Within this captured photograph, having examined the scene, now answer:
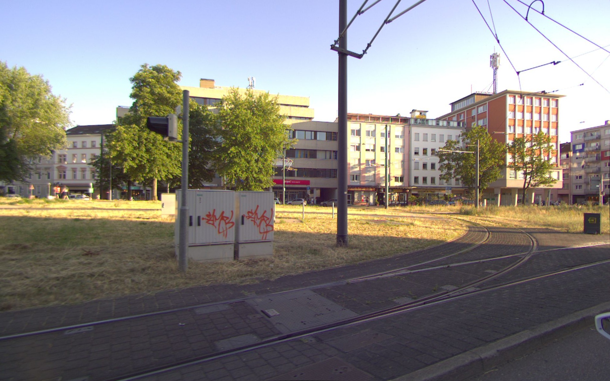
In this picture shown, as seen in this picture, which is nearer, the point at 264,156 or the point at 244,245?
the point at 244,245

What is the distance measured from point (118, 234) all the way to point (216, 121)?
3502cm

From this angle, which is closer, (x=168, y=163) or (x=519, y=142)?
(x=168, y=163)

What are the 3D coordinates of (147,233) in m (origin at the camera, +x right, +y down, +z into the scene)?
(-4.54, 1.12, 8.88)

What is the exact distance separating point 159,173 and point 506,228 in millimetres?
37147

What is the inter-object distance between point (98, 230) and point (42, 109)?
5074cm

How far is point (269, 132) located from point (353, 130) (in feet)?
85.7

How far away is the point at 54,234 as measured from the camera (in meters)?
7.98

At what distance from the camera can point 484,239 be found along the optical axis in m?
10.9

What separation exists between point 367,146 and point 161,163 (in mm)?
40683

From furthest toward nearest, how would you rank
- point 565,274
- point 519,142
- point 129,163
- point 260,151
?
point 519,142, point 260,151, point 129,163, point 565,274

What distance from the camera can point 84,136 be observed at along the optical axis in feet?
247

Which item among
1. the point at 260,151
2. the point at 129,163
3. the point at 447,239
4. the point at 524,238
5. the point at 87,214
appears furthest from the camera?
the point at 260,151

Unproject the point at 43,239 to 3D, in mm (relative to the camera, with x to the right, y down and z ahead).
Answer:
(-6257, 1062, 7407)

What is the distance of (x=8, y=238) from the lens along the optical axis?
725 centimetres

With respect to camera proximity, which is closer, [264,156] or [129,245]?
[129,245]

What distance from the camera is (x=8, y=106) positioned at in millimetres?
43930

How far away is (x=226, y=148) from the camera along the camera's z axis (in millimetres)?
43054

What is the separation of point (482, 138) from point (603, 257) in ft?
173

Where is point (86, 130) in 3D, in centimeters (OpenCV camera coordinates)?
(-5314, -1439, 7538)

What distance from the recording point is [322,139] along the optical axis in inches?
2671

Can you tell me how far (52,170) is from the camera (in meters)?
77.1

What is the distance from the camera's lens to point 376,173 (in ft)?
211
